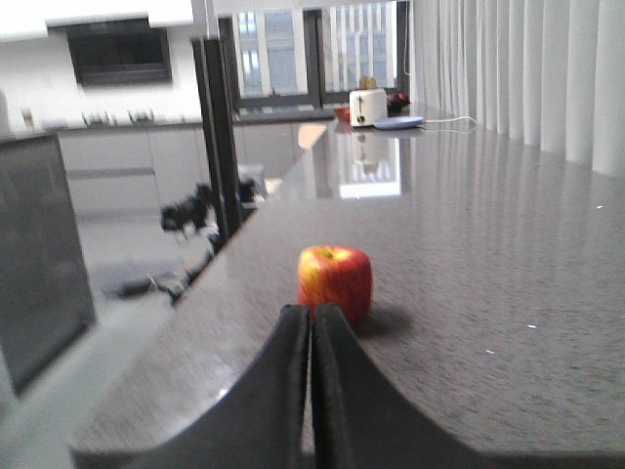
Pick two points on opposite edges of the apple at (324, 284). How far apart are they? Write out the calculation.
Physical span ~ 6.3 cm
Edge pixels: (297, 283), (372, 287)
Span in the image = sqrt((372 - 297)**2 + (287 - 283)**2) = 75 px
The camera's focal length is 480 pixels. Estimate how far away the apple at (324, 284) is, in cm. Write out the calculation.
Distance = focal length * physical span / span in the image = 480 * 6.3 / 75 = 40.3 cm
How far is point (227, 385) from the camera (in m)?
0.350
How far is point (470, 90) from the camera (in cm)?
216.5
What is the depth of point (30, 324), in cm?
201.8
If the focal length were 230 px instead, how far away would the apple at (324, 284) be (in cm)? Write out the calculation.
Distance = focal length * physical span / span in the image = 230 * 6.3 / 75 = 19.3 cm
